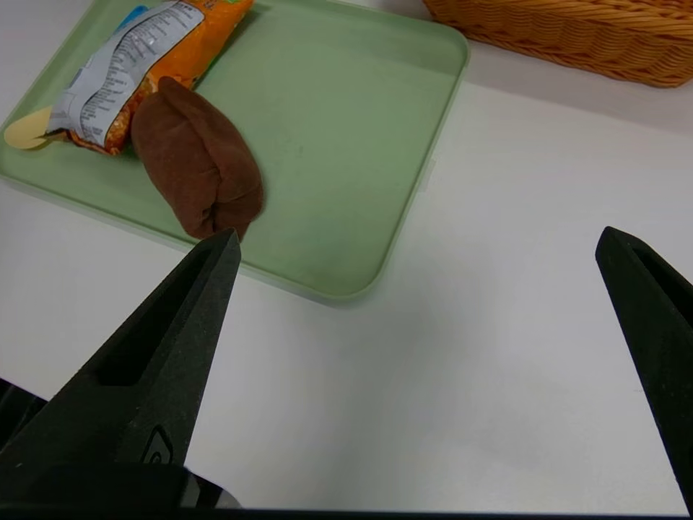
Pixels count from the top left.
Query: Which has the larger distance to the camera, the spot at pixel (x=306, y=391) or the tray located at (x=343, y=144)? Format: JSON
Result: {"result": "tray located at (x=343, y=144)"}
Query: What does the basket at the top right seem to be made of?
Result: It seems to be made of woven wicker or a similar material.
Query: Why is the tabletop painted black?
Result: The tabletop is actually white, not black.
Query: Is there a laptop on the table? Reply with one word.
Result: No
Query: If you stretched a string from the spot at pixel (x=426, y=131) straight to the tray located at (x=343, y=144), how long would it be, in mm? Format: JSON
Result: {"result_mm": 70}
